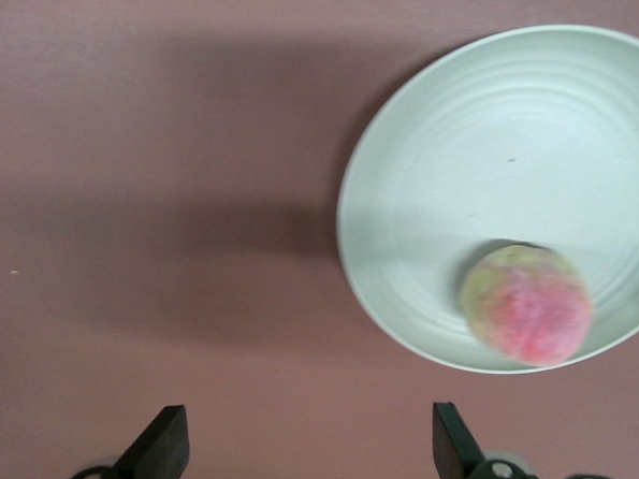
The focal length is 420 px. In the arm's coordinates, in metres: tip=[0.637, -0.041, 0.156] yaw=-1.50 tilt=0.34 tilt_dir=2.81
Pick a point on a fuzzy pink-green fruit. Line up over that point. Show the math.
Fuzzy pink-green fruit: at (526, 306)
Going straight down, the gripper lands at: (345, 267)
Error right in the image ≈ 0.108 m
Error up in the image ≈ -0.002 m
Image right, in the arm's axes = (cos(yaw), sin(yaw)) = (cos(-1.50), sin(-1.50)) = (0.071, -0.997)
Image up, in the arm's axes = (-sin(yaw), cos(yaw)) = (0.997, 0.071)
Move = error right × image right + error up × image up = 0.108 × (0.071, -0.997) + (-0.002) × (0.997, 0.071) = (0.006, -0.108) m
New position = tip + move = (0.637, -0.041) + (0.006, -0.108) = (0.643, -0.149) m
Length of the move = √(0.006² + (-0.108)²) = 0.108 m
Lined up before the move (within 0.02 m)? 0.108 ≥ 0.02, so no
